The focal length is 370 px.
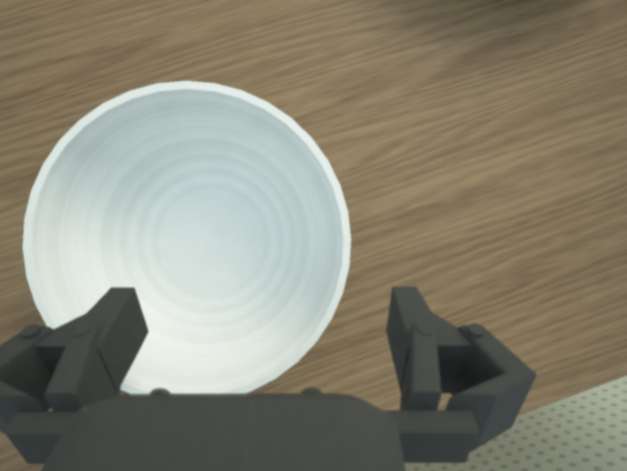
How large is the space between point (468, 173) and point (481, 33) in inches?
2.96

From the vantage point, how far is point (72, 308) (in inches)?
6.23

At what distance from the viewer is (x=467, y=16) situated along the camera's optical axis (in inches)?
7.85

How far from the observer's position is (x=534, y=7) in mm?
201

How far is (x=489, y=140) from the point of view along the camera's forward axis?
0.659 ft

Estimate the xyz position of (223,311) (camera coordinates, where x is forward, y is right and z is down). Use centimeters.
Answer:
(18.9, -4.5, 3.9)

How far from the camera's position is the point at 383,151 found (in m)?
0.198

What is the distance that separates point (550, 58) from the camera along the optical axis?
0.202m

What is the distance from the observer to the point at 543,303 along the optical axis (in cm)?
20.3

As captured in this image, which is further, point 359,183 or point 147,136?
point 359,183

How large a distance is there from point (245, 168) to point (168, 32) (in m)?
0.081

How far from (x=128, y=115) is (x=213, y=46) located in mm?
65

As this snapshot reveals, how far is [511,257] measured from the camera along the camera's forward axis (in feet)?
0.663

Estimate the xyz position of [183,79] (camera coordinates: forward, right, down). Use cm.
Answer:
(19.2, -6.7, -8.0)

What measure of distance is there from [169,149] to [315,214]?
0.250 feet

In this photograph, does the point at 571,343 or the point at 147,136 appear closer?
the point at 147,136

